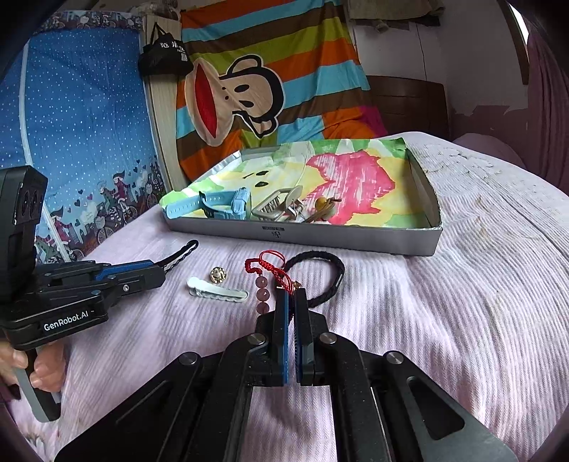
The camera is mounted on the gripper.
Along the camera's viewing axis, the bed @ 462,302 is 11 cm out.
The estimated distance from the bed @ 462,302 to the black clip @ 181,254 is 26 cm.
The black clip @ 181,254 has a depth from the camera of 22 cm.
Relative to the camera, the gold stud @ 217,275 sits at a depth of 19 cm.
From the grey tray @ 355,238 to the white hair clip @ 217,294 it is 13 cm.
From the lens, the white hair clip @ 217,294 is about 17 cm away.
